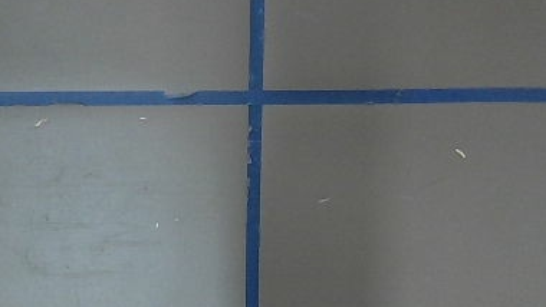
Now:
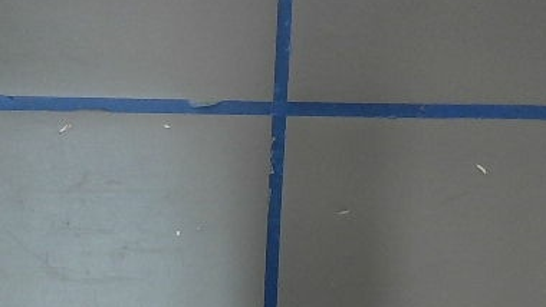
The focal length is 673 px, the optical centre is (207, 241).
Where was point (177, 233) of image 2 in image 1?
[156, 225]
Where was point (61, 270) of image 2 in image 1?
[41, 265]
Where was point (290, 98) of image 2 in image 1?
[266, 86]
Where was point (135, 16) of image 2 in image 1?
[107, 8]
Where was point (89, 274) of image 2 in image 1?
[70, 269]
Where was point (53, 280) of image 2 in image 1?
[34, 275]
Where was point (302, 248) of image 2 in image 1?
[282, 238]
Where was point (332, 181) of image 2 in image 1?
[311, 169]
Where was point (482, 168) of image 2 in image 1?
[461, 153]
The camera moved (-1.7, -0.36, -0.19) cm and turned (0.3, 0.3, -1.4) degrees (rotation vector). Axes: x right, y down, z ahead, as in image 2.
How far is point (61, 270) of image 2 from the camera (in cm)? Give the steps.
In image 1: (41, 265)
Lens distortion: small
Corrected for the turn = (41, 265) rotated by (-0.3, -0.3, 1.4) degrees = (37, 264)
Disparity in x = 37 - 61 = -24 px
Pixels from centre = 37 - 207 = -170 px
Depth = (focal length * move right - pixels from centre * move ahead) / disparity = (673 * (-1.7) - (-170) * (-0.19)) / (-24) = (-1144.1 - 32.3) / (-24) = -1176.4 / (-24) = 49.0 cm
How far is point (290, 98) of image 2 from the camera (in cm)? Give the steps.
In image 1: (266, 86)
Lens distortion: small
Corrected for the turn = (266, 86) rotated by (-0.3, -0.3, 1.4) degrees = (266, 91)
Disparity in x = 266 - 290 = -24 px
Pixels from centre = 266 - 207 = 59 px
Depth = (focal length * move right - pixels from centre * move ahead) / disparity = (673 * (-1.7) - 59 * (-0.19)) / (-24) = (-1144.1 - (-11.21)) / (-24) = -1132.89 / (-24) = 47.2 cm
